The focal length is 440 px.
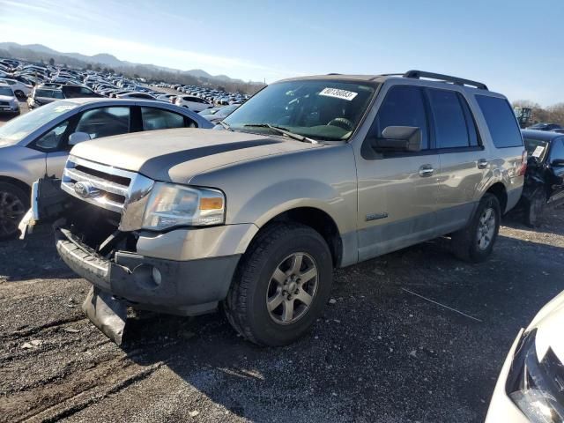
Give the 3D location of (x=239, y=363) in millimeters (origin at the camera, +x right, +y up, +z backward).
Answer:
(-292, -1038, -3006)

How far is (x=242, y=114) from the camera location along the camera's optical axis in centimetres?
438

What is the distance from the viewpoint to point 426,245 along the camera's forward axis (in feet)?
20.1

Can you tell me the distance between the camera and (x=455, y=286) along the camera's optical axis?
15.7 ft

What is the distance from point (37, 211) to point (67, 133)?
2432 millimetres

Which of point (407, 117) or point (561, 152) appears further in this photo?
point (561, 152)

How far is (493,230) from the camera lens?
5.69 m

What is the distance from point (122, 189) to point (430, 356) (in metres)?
2.52

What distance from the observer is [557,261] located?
20.1 ft

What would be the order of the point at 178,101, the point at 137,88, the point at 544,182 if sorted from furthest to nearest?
1. the point at 137,88
2. the point at 178,101
3. the point at 544,182

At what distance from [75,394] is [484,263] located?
4.96 metres

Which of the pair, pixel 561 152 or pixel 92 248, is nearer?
pixel 92 248

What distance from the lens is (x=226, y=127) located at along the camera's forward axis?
4.16 m

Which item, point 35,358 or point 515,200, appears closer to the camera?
point 35,358

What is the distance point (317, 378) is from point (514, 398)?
1373 millimetres

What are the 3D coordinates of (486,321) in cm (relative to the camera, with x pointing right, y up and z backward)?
(187, -100, -401)

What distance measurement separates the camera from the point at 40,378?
8.93ft

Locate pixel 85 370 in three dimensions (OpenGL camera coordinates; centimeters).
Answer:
(-126, -102, -283)

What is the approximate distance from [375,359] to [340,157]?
1511 millimetres

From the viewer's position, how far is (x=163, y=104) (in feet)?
20.5

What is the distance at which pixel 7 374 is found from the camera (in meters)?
2.74

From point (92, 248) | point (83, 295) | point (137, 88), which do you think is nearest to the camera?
point (92, 248)

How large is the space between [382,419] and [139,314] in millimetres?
2016
